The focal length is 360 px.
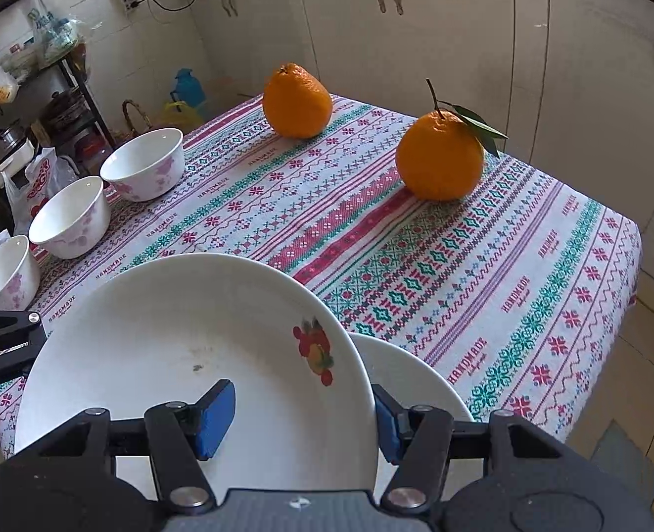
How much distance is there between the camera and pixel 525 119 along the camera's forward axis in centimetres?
82.2

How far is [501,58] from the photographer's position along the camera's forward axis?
753mm

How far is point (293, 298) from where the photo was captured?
158mm

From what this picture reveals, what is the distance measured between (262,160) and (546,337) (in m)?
0.343

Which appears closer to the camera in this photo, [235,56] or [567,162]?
[567,162]

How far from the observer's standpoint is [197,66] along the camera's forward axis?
5.507ft

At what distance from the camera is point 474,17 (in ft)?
2.376

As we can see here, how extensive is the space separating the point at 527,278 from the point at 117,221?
431 millimetres

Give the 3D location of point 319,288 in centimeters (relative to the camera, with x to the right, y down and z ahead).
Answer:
(-0.6, 1.7, 28.1)

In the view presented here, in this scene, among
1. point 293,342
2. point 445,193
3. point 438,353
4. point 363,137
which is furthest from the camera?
point 363,137

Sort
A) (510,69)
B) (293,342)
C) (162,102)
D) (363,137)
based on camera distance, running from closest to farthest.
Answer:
(293,342)
(363,137)
(510,69)
(162,102)

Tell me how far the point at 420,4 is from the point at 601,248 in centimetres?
87.9

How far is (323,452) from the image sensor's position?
129mm

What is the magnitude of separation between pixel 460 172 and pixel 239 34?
157.4cm

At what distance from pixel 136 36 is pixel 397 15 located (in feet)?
4.206

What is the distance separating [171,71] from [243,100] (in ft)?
1.374

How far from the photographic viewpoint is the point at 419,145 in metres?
0.293

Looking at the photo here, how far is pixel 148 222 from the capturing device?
0.373 metres

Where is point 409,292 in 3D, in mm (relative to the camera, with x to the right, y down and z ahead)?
(61, 19, 269)

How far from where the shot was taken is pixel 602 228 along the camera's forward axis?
28.5 cm

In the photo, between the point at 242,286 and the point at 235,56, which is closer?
the point at 242,286

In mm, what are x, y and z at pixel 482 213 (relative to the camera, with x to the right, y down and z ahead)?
(142, -50, 315)

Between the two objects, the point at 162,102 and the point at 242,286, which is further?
the point at 162,102
